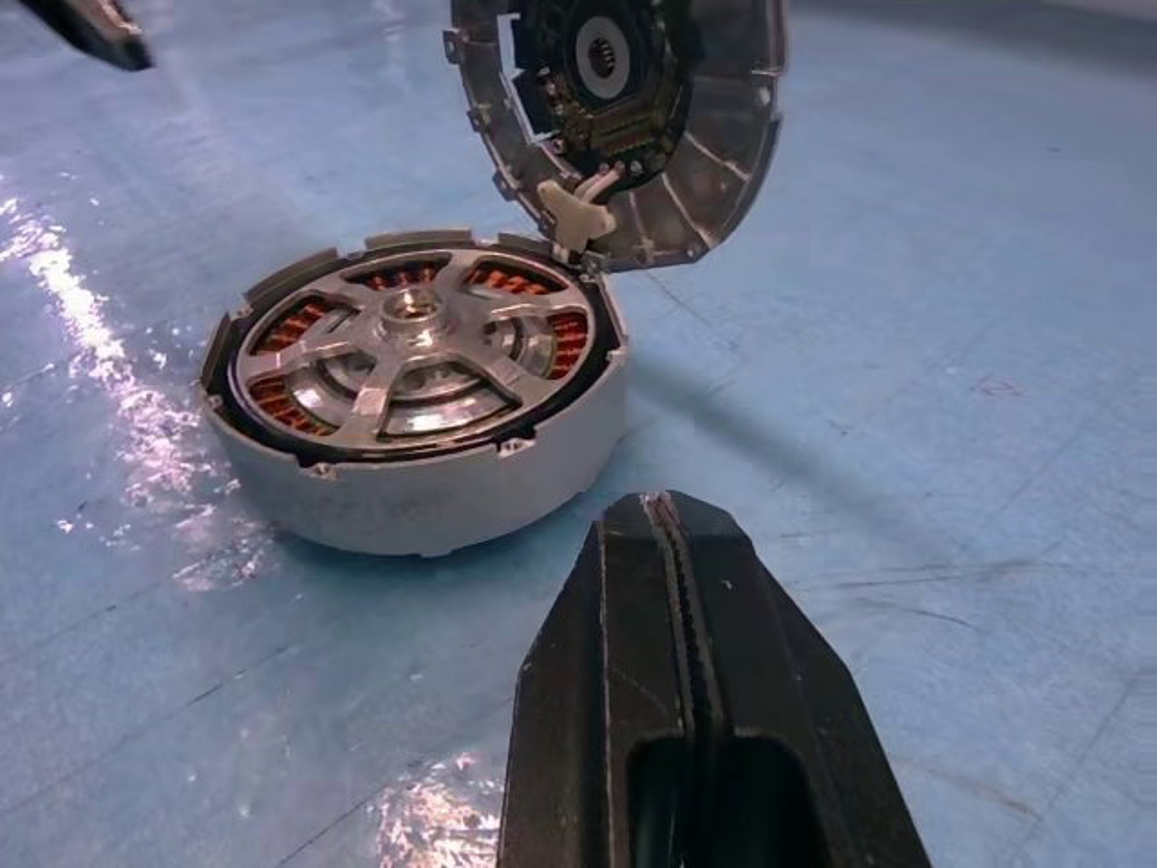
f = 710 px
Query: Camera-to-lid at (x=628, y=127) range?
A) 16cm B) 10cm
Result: A)
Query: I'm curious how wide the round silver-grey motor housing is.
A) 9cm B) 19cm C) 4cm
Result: A)
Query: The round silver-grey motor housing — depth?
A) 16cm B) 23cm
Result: A)
